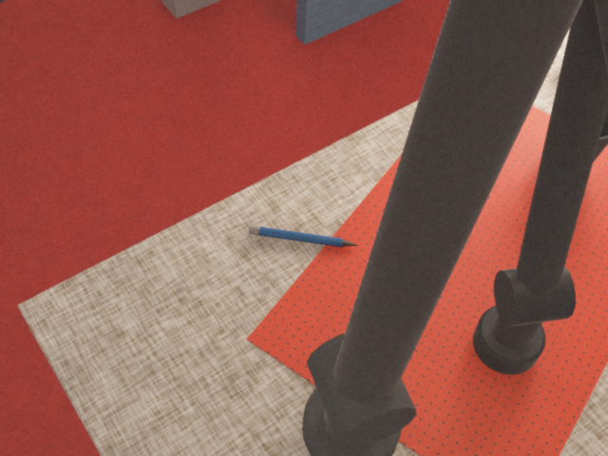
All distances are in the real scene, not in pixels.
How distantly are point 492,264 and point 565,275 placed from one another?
0.184 m

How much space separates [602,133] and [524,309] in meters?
0.366

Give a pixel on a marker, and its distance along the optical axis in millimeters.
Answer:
[299,237], 980 millimeters

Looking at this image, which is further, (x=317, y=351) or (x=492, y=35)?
(x=317, y=351)

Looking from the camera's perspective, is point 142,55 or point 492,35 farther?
point 142,55

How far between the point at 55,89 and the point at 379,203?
1.673 m

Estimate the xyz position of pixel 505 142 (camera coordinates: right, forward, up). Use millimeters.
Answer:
(113, 439, 48)

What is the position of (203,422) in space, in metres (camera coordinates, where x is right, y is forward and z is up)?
(-0.109, 0.851, -0.211)

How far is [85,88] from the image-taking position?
2.414 metres

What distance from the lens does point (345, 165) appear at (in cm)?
106.5

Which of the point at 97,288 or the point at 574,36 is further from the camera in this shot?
the point at 97,288

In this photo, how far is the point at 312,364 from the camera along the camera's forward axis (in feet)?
2.483

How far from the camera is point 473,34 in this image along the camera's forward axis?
383 mm

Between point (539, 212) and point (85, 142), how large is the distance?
1.795 meters

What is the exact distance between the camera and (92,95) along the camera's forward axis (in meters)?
2.399

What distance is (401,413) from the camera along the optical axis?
0.723m

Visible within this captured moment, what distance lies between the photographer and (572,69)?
2.099 feet

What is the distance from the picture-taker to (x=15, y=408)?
1821 mm
